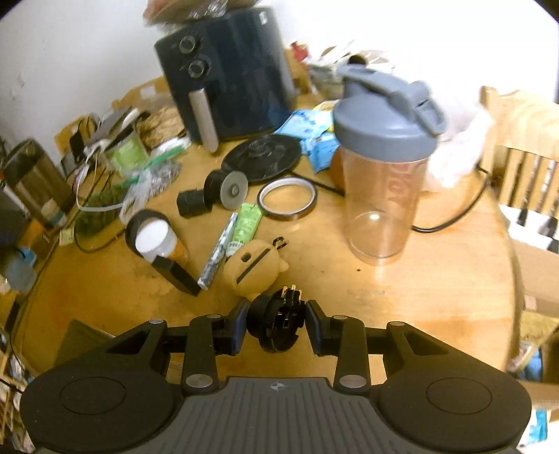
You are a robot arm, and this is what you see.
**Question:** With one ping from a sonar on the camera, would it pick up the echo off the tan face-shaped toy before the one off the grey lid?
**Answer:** no

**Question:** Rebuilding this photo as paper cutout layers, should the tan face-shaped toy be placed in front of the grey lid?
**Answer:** no

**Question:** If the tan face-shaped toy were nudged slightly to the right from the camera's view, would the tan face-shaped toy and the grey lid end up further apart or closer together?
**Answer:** closer together

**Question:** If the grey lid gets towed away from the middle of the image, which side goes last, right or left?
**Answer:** left

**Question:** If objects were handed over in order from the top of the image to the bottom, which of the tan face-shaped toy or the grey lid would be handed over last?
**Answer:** the tan face-shaped toy

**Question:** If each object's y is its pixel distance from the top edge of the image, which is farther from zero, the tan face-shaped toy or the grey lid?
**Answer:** the tan face-shaped toy

